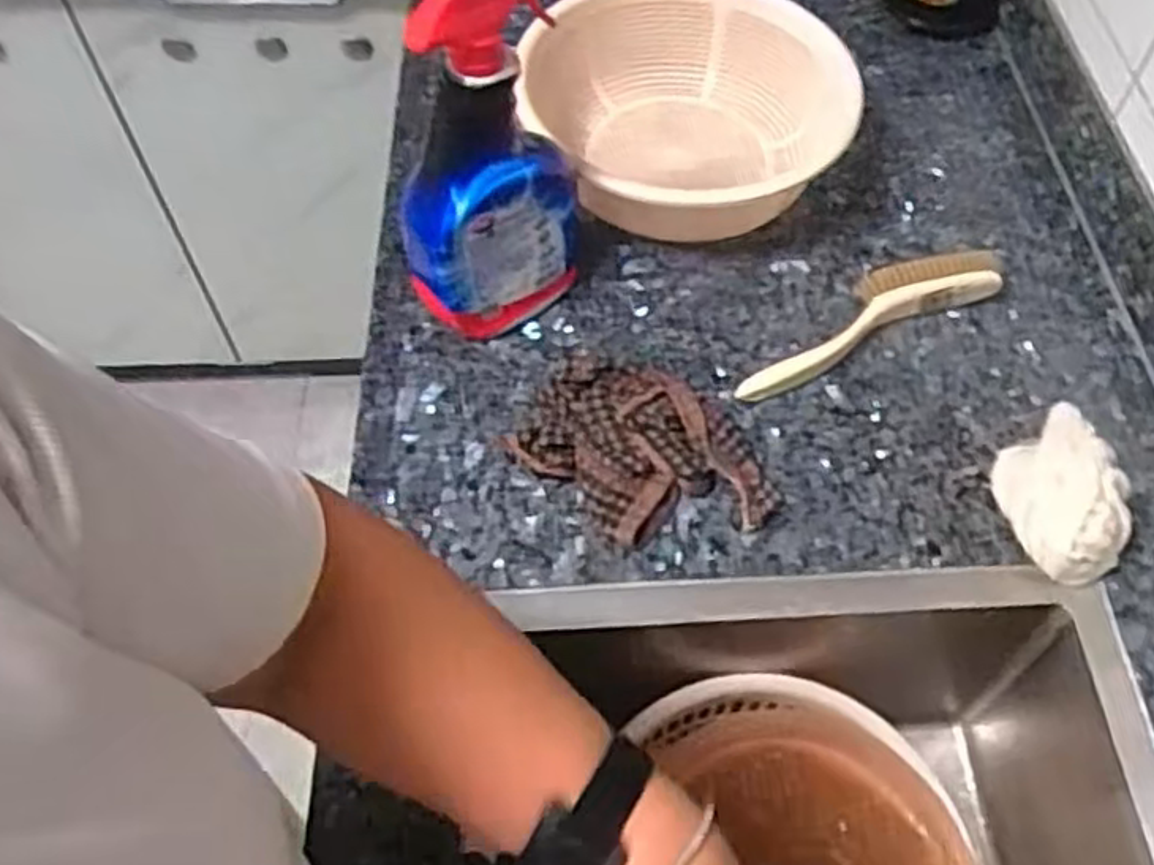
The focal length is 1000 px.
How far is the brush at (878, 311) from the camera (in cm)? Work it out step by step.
Edges: (734, 391), (1001, 266)
True size across the line of sight ≈ 22.5 cm
Size in pixels = √((1001 - 734)² + (391 - 266)²) = 295 px
Depth = focal length × true size / size in pixels = 1000 × 22.5 / 295 = 76.3 cm
